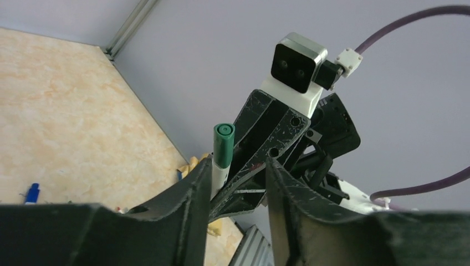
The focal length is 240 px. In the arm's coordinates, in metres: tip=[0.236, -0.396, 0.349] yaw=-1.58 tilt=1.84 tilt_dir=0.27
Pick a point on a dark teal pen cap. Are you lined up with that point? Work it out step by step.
Dark teal pen cap: at (224, 129)
Going straight down, the gripper lands at: (230, 171)
Offset right in the picture ~ -0.024 m
Offset up in the picture ~ -0.002 m
Picture right, in the arm's axes = (cos(yaw), sin(yaw)) = (cos(-1.58), sin(-1.58)) = (-0.009, -1.000)
Picture up, in the arm's axes = (-sin(yaw), cos(yaw)) = (1.000, -0.009)
Move = offset right * picture right + offset up * picture up = -0.024 * (-0.009, -1.000) + (-0.002) * (1.000, -0.009) = (-0.002, 0.024) m
Target = tip + move = (0.236, -0.396) + (-0.002, 0.024) = (0.234, -0.372) m
Length of the move = sqrt((-0.002)**2 + 0.024**2) = 0.024 m
Lined up (within 0.02 m)? 0.024 >= 0.02, so no
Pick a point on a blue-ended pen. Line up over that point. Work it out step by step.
Blue-ended pen: at (33, 192)
Going straight down, the gripper lands at: (230, 171)
Offset right in the picture ~ -0.105 m
Offset up in the picture ~ 0.142 m (as if seen from straight overhead; perspective puts the point's pixel below the landing spot)
Picture right, in the arm's axes = (cos(yaw), sin(yaw)) = (cos(-1.58), sin(-1.58)) = (-0.009, -1.000)
Picture up, in the arm's axes = (-sin(yaw), cos(yaw)) = (1.000, -0.009)
Move = offset right * picture right + offset up * picture up = -0.105 * (-0.009, -1.000) + 0.142 * (1.000, -0.009) = (0.143, 0.104) m
Target = tip + move = (0.236, -0.396) + (0.143, 0.104) = (0.379, -0.292) m
Length of the move = sqrt(0.143**2 + 0.104**2) = 0.177 m
Lined up before the move (within 0.02 m)? 0.177 >= 0.02, so no
